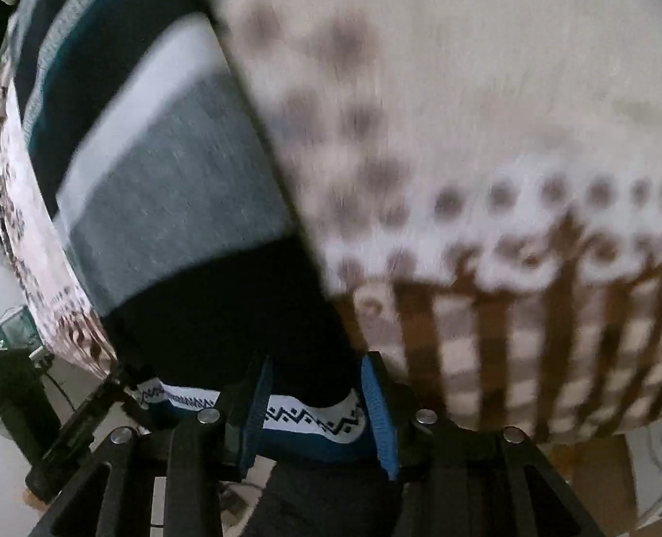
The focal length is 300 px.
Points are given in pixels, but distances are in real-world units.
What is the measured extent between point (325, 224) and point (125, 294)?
0.545ft

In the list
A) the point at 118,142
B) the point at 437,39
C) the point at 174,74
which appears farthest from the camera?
the point at 118,142

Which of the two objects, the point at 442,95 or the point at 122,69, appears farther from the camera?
the point at 122,69

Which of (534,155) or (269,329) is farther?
(269,329)

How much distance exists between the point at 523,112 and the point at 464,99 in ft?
0.067

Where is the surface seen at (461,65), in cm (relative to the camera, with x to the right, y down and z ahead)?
(4.3, -6.6, 7.3)

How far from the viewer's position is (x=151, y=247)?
151mm

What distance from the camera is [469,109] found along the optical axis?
0.259ft

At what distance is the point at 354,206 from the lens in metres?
0.107

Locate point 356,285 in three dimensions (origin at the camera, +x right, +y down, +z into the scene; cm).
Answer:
(1.0, 0.7, 12.0)

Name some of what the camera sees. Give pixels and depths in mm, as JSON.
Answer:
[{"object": "blanket", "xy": [488, 123], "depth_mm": 79}]

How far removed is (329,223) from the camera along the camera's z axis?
4.44 inches

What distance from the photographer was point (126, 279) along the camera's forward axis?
0.173 m

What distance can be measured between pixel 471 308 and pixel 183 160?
0.462 feet

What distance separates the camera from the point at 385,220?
0.104m

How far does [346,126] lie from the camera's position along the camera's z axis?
9.6 cm

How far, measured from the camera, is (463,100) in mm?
79

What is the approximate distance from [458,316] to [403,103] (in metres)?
0.081
